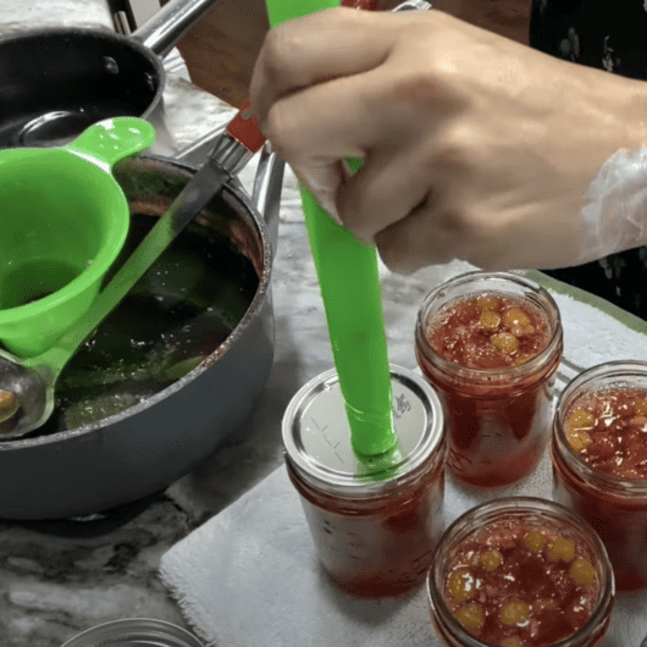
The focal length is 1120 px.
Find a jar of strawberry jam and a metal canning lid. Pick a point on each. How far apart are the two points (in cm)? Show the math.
Jar of strawberry jam: pixel (631, 462), depth ≈ 50.8 cm
Metal canning lid: pixel (335, 446), depth ≈ 47.2 cm
Gap across the image ≈ 13.0 cm
Depth gap = 50.8 - 47.2 = 3.6 cm
Distance = √(gap across the image² + depth gap²) = √(13.0² + 3.6²) = 13.5 cm
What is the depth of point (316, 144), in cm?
34.8
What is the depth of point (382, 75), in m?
0.34
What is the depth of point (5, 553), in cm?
50.9
